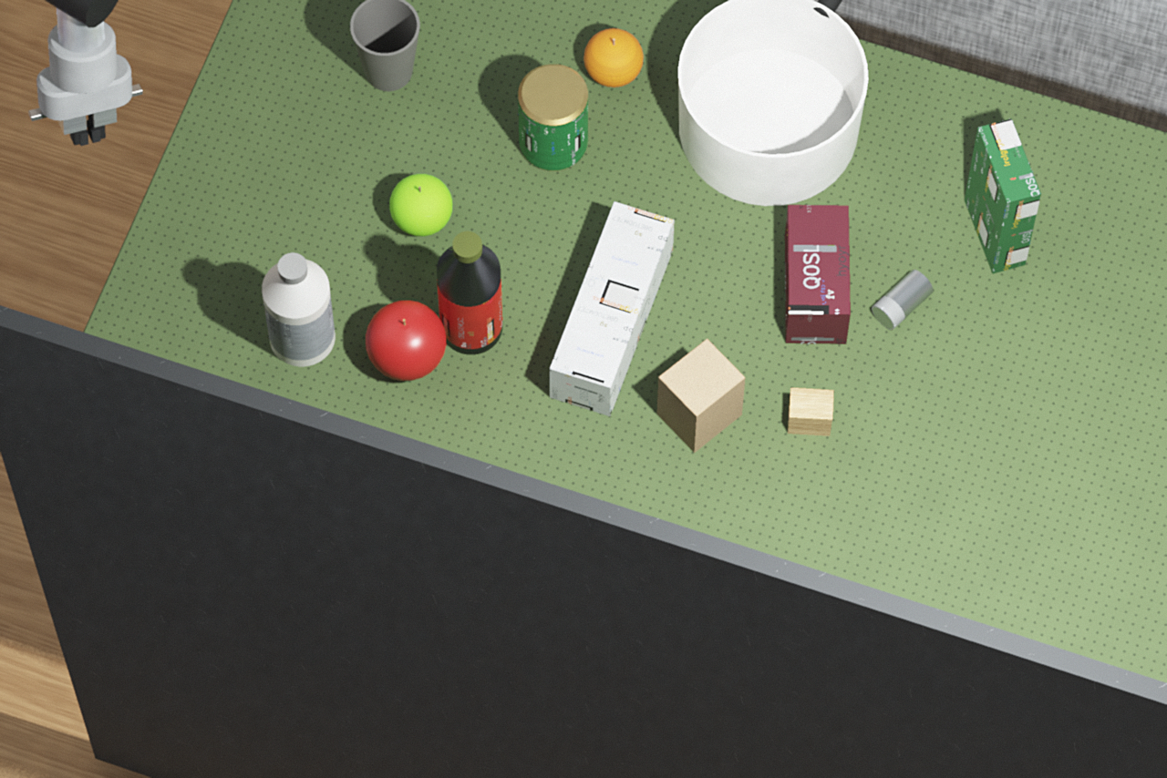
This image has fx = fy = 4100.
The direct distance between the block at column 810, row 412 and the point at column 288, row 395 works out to 1.8 feet.
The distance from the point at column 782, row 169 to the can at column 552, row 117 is 0.8 feet.
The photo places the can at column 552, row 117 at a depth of 14.2 feet.
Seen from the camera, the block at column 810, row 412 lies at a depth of 13.9 feet.
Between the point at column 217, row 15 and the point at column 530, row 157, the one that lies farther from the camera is the point at column 217, row 15.
